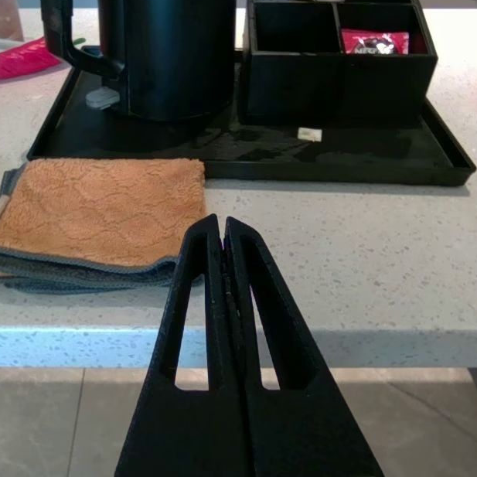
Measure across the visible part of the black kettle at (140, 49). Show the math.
Real size ≈ 16.6 cm
Edge pixels: (49, 49), (233, 49)
Size in pixels = 233 − 49 = 184 px
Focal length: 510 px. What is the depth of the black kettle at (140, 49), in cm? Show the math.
Distance from the camera = focal length × real size ÷ size in pixels = 510 × 16.6 ÷ 184 = 46.0 cm
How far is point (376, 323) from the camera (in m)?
0.30
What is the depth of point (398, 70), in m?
0.45
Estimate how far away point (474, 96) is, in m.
0.54
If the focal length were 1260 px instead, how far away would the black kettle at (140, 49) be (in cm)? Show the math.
Distance from the camera = focal length × real size ÷ size in pixels = 1260 × 16.6 ÷ 184 = 113.7 cm
